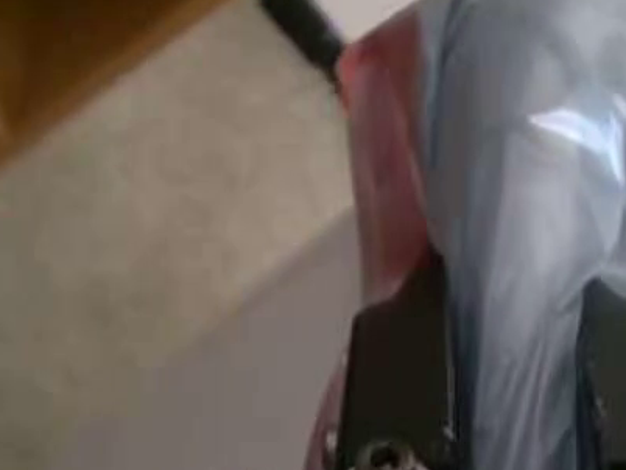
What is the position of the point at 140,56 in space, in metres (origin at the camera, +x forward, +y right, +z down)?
(0.426, -0.089, -0.070)

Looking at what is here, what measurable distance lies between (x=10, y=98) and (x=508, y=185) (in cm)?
43.5

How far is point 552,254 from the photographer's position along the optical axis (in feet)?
0.354

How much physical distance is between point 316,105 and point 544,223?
2.746 feet

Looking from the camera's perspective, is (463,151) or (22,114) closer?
(463,151)

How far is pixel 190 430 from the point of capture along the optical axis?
0.639 metres

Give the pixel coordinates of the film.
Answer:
(522,235)

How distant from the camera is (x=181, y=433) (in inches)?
24.88

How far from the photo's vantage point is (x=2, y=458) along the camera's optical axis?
19.81 inches

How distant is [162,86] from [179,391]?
21.1 centimetres

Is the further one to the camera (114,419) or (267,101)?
(267,101)

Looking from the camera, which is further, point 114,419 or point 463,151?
point 114,419

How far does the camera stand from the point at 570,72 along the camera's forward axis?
0.115 m

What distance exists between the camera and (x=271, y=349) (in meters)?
0.736

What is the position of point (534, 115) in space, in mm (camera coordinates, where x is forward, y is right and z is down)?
(111, 33, -13)

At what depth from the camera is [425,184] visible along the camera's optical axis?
12.3 centimetres

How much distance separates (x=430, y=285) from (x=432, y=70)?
0.028 meters

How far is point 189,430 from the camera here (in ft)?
2.096
